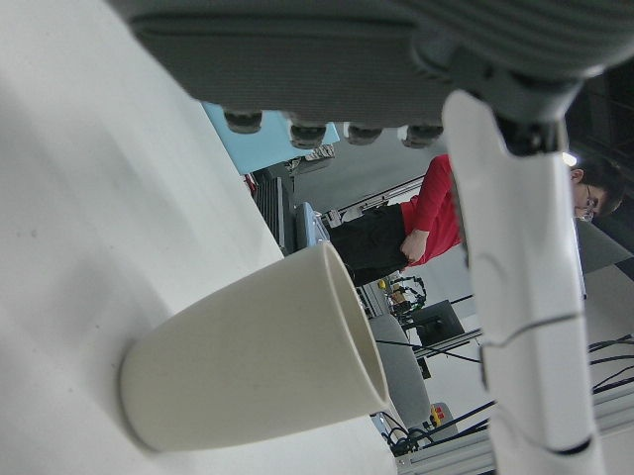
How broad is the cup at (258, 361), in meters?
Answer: 0.060
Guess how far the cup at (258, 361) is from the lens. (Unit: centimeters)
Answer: 16.1
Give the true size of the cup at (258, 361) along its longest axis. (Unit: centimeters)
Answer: 12.1
